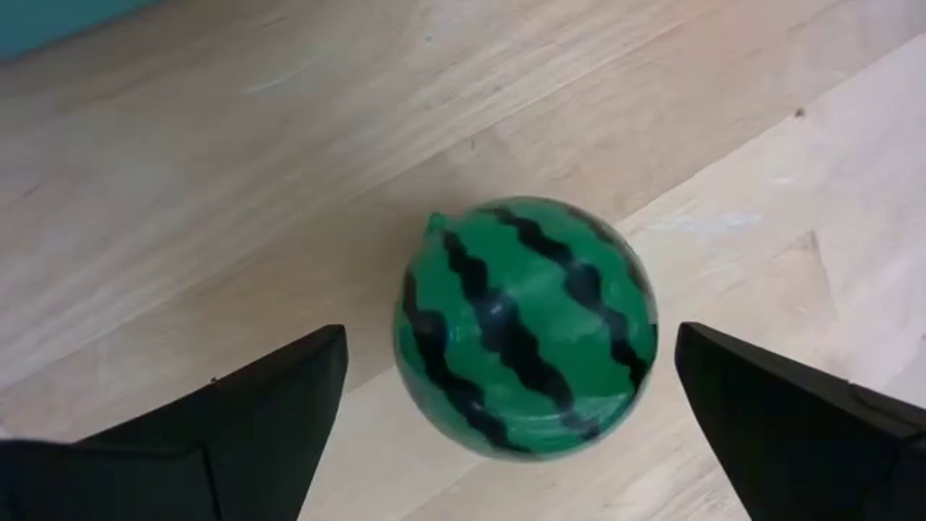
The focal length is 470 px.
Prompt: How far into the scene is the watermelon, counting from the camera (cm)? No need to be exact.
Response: 9

